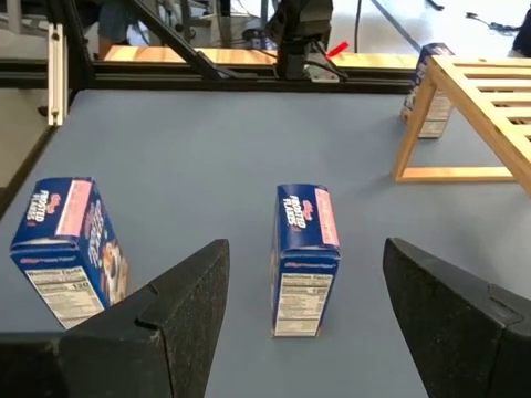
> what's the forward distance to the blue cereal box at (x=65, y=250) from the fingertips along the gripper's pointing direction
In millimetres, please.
112 mm
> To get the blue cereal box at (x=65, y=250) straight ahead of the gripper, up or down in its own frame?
down
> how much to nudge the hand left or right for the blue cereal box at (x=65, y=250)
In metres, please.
left 0.153 m
